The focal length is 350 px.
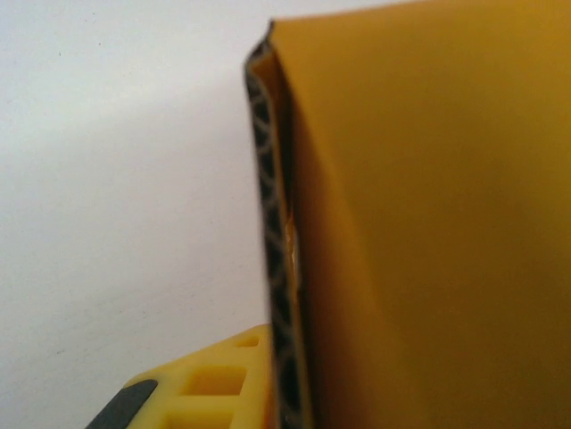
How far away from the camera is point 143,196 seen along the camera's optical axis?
138 mm

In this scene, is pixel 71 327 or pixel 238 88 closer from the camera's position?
pixel 71 327

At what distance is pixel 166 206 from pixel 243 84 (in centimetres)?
7.3

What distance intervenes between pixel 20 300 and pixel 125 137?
0.243 feet

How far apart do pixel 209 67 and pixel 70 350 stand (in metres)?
0.135

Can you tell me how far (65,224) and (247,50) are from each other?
4.69 inches

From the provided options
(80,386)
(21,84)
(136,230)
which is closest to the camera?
(80,386)

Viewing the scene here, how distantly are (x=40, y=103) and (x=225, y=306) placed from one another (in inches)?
5.06

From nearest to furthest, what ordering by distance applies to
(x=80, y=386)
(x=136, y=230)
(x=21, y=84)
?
(x=80, y=386) → (x=136, y=230) → (x=21, y=84)

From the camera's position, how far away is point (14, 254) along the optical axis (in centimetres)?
12.5

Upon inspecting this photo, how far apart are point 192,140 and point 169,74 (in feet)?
0.142

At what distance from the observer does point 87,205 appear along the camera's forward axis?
0.445 ft

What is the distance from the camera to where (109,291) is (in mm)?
120

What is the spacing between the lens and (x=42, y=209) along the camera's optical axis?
134 mm

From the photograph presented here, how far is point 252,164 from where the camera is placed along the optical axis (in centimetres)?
14.7

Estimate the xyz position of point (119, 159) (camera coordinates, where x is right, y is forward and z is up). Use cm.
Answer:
(-6.9, 14.6, 2.3)

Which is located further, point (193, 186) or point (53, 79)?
point (53, 79)

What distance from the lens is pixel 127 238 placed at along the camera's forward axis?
0.425ft

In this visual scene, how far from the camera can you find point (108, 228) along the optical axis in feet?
0.430

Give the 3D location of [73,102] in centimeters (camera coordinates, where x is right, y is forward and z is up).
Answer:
(-9.6, 15.9, 5.1)

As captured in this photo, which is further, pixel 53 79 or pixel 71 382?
pixel 53 79

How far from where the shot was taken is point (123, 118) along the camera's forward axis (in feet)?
0.511

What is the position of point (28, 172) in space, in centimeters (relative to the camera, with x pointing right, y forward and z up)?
(-10.4, 14.1, 1.7)
